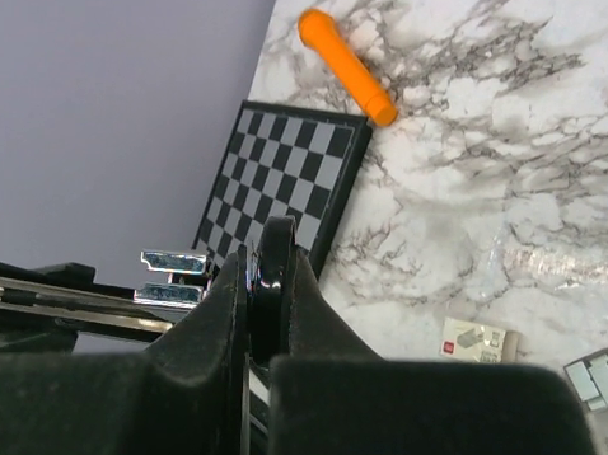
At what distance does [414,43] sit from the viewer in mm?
525

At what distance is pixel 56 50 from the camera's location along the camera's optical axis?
2.226 ft

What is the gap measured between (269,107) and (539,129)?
0.41 metres

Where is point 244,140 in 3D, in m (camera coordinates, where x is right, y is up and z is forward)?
(-0.089, 0.131, 0.741)

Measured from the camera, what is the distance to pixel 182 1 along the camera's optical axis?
0.77 meters

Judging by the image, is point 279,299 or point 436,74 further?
point 436,74

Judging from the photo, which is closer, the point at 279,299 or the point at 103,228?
the point at 279,299

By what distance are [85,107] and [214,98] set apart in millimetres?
205

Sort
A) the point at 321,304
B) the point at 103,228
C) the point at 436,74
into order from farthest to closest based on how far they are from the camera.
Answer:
the point at 103,228, the point at 436,74, the point at 321,304

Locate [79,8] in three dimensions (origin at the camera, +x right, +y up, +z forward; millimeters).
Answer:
(-322, 314, 688)

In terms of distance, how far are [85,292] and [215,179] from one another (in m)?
0.57

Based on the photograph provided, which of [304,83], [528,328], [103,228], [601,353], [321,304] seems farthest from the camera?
[103,228]

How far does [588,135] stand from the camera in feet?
1.17

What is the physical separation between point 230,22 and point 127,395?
86.9cm

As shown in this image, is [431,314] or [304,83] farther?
[304,83]

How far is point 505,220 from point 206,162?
545mm

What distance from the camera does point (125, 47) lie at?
2.392ft

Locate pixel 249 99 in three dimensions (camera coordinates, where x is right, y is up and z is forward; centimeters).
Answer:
(-8.4, 19.8, 76.3)

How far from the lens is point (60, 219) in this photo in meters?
0.71

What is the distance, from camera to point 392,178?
1.658 feet

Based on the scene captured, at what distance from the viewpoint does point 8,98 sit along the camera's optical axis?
653 mm

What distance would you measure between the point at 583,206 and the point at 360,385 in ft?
1.21

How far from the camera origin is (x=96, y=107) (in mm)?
718
